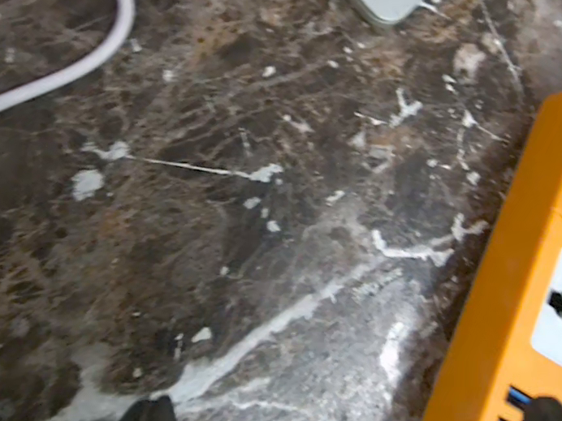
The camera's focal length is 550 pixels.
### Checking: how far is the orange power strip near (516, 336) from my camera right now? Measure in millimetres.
Roughly 173 mm from the viewpoint.

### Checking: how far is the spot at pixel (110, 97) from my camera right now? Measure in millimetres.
Roughly 181 mm from the viewpoint.

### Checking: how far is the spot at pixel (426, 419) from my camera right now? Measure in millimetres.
Roughly 194 mm from the viewpoint.

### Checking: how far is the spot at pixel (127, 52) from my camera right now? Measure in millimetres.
Roughly 182 mm from the viewpoint.

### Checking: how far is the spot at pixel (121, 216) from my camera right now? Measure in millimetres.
Roughly 181 mm from the viewpoint.

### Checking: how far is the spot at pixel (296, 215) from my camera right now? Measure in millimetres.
Roughly 191 mm from the viewpoint.

